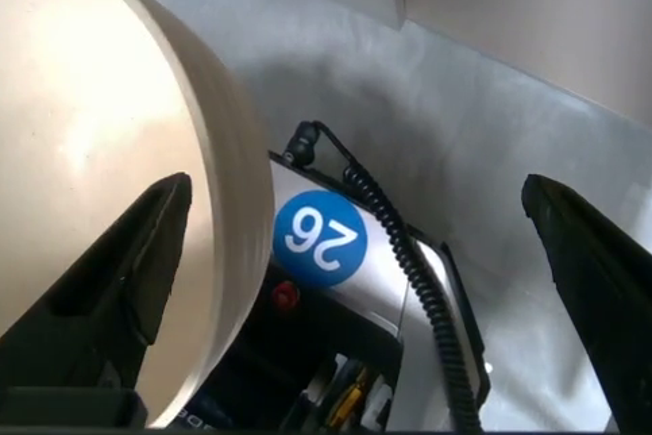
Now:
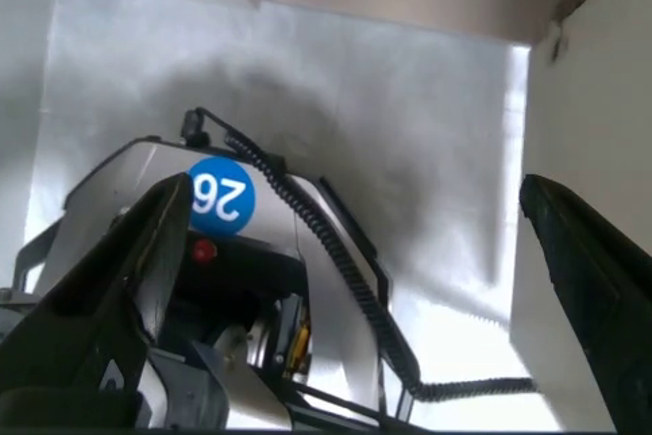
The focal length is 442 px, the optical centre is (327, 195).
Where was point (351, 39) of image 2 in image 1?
[487, 79]
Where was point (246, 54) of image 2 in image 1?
[362, 63]
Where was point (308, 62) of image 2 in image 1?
[430, 91]
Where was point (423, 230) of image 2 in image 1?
[505, 309]
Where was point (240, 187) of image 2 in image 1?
[351, 235]
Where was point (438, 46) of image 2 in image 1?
[584, 113]
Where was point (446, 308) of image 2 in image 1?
[505, 400]
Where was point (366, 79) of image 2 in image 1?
[491, 127]
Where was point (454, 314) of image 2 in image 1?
[513, 408]
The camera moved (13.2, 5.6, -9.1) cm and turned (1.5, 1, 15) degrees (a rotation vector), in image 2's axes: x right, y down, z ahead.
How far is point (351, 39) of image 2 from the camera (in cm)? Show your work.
In image 1: (487, 79)
Lens distortion: small
Without the rotation = (487, 79) rotated by (-1.5, -1, -15) degrees = (444, 56)
Shift in x = 444 - 351 = 93 px
Pixels from centre = 444 - 327 = 117 px
Depth = (focal length * move right - pixels from centre * move ahead) / shift = (442 * 13.2 - 117 * (-9.1)) / 93 = (5834.4 - (-1064.7)) / 93 = 6899.1 / 93 = 74.2 cm
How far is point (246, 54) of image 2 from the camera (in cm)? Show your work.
In image 1: (362, 63)
Lens distortion: small
Without the rotation = (362, 63) rotated by (-1.5, -1, -15) degrees = (321, 72)
Shift in x = 321 - 246 = 75 px
Pixels from centre = 321 - 327 = -6 px
Depth = (focal length * move right - pixels from centre * move ahead) / shift = (442 * 13.2 - (-6) * (-9.1)) / 75 = (5834.4 - 54.6) / 75 = 5779.8 / 75 = 77.1 cm
